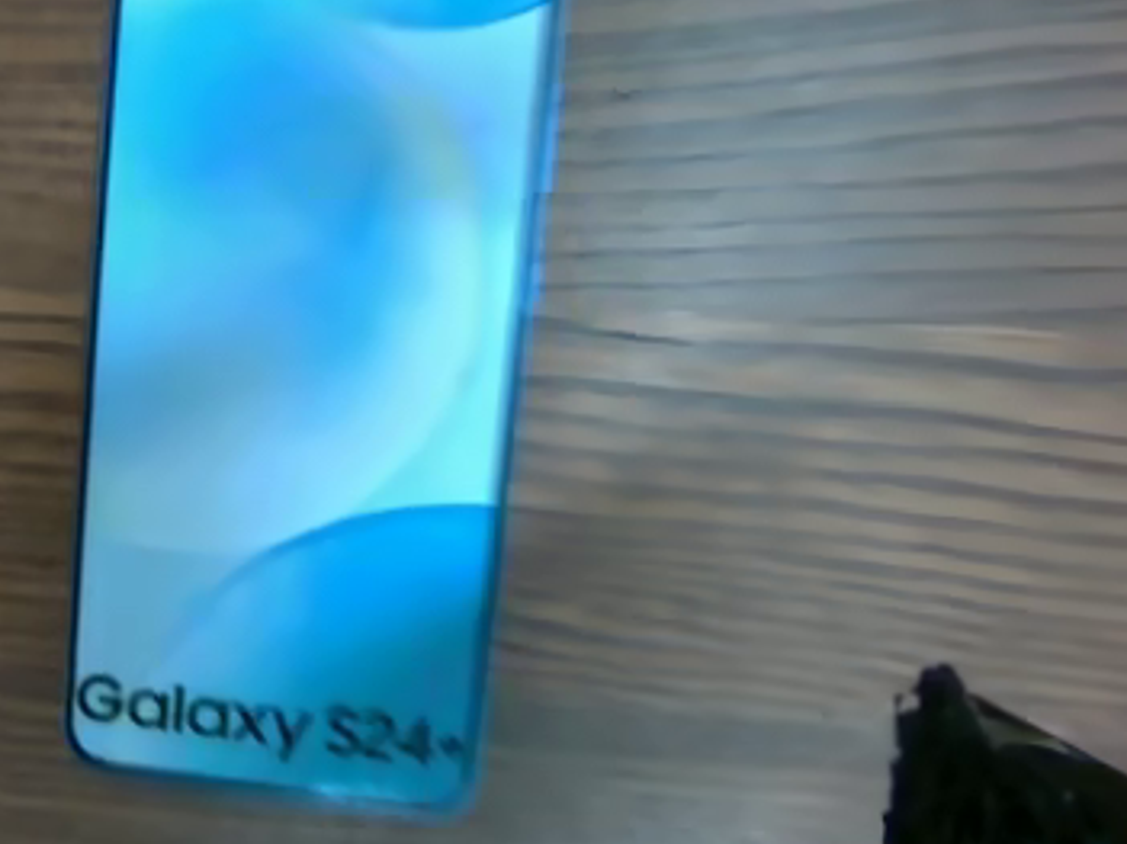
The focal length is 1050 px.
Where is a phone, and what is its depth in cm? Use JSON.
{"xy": [316, 338], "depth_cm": 17.9}
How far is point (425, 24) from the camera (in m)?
0.172
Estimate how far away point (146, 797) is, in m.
0.199
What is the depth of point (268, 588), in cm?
18.4
